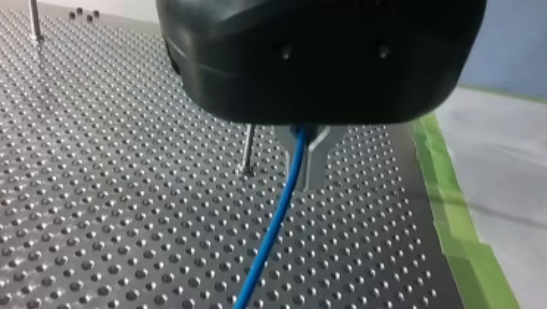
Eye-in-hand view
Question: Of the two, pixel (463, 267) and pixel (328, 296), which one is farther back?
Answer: Pixel (463, 267)

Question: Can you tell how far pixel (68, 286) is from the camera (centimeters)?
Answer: Roughly 31.4 cm

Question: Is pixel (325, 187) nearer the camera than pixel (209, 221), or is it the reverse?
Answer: Pixel (209, 221)

